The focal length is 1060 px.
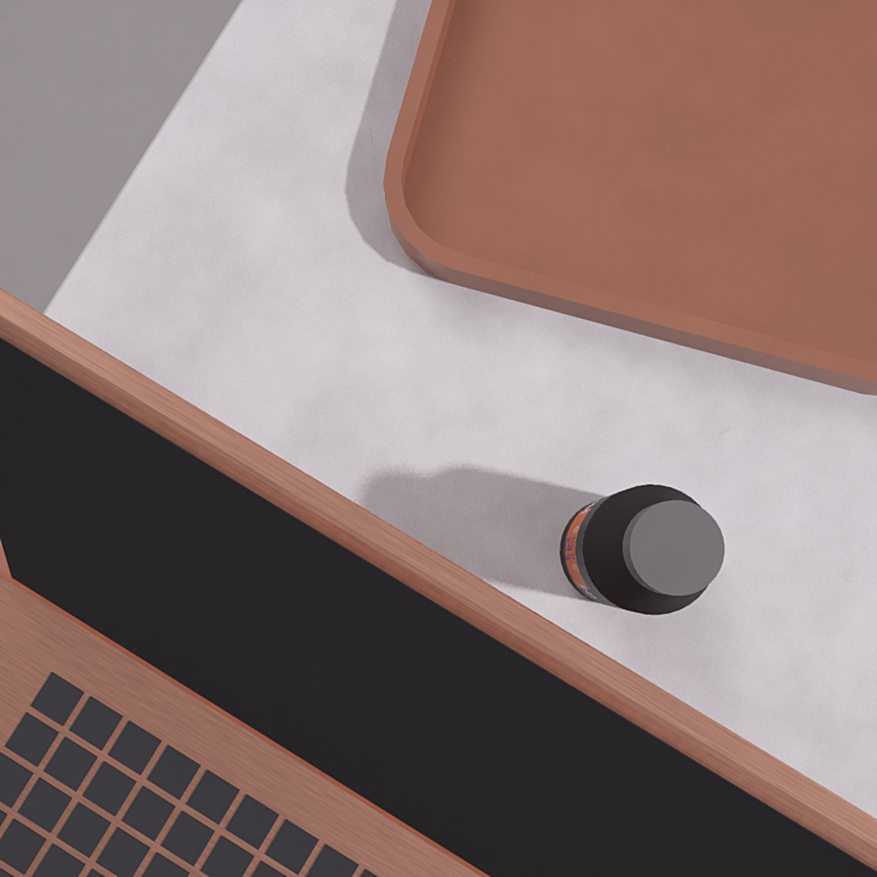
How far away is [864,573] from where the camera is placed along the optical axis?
17.91 inches

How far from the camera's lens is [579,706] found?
0.26 m

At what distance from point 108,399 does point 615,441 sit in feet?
0.83

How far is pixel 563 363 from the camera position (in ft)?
1.53

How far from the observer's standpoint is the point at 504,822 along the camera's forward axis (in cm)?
36.0

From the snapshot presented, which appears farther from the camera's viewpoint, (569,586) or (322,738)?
(569,586)

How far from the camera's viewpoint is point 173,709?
0.44m

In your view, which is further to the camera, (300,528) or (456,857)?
(456,857)

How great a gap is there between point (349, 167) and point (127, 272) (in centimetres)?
11.0

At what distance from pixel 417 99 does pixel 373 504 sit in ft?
0.58

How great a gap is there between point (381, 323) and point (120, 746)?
20.9 centimetres

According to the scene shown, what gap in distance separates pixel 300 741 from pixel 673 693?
0.16m

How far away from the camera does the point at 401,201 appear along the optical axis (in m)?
0.45

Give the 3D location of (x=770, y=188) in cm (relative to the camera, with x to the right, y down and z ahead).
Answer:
(14.8, -11.2, 47.2)

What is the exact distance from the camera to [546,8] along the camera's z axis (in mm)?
481

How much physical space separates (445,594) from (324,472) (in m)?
0.21

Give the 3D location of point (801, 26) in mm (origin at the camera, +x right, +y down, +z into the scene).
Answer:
(165, -187, 481)

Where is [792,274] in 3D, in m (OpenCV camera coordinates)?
(0.156, -0.073, 0.467)

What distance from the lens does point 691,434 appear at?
0.46 m

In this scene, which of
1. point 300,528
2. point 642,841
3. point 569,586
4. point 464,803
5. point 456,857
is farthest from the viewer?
point 569,586

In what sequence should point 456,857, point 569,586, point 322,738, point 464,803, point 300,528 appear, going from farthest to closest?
point 569,586
point 456,857
point 322,738
point 464,803
point 300,528

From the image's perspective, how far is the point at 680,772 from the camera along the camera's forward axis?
0.867ft
